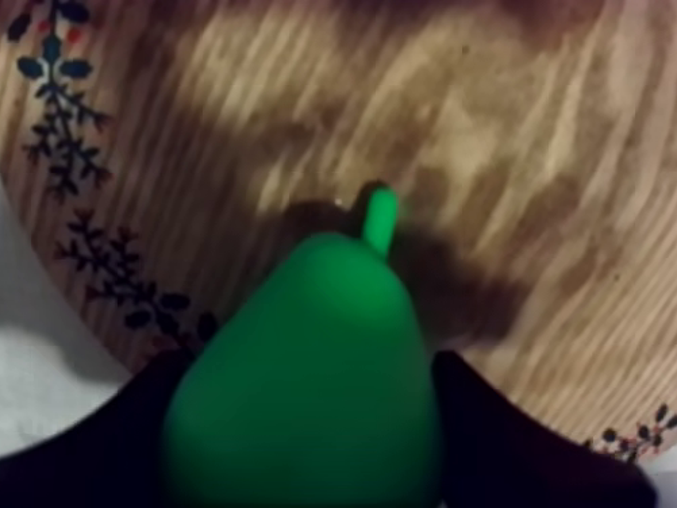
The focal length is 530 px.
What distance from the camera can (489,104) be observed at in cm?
12.0

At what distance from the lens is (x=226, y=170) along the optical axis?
12.1 cm

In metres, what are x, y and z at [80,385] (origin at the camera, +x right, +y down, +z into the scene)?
(-0.081, 0.042, 0.148)

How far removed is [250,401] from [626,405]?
13.7cm

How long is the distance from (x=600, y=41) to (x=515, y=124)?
0.03 meters

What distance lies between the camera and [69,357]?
0.14 meters

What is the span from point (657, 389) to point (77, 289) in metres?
0.19

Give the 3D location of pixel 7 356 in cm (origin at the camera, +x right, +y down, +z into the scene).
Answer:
(-10.6, 3.3, 14.3)

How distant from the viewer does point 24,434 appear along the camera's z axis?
0.512 feet

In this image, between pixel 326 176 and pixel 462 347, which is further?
pixel 462 347

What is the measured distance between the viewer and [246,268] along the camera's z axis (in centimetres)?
13.0

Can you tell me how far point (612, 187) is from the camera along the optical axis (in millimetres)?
130

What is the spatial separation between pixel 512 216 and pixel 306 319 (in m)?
0.07

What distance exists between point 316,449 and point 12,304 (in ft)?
0.36

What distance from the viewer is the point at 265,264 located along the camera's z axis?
131 millimetres

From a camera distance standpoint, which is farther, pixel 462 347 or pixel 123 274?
pixel 462 347

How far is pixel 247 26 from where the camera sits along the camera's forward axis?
0.358 feet

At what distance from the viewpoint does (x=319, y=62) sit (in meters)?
0.11

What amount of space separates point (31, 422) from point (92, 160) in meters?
0.10

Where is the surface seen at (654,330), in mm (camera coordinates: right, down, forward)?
(103, 25, 148)
